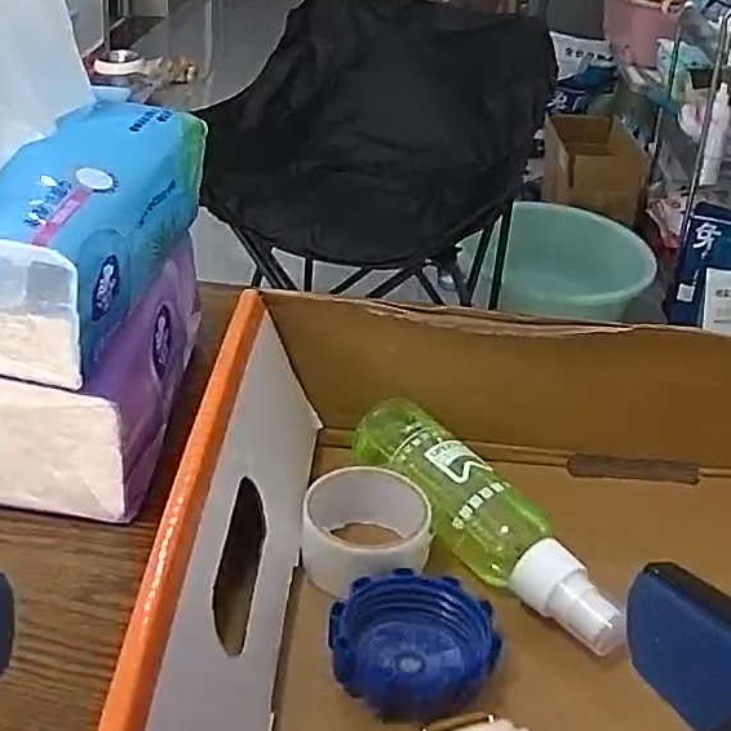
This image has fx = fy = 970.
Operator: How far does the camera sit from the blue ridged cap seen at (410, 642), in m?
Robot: 0.286m
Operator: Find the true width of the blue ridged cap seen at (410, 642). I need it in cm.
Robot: 5.2cm
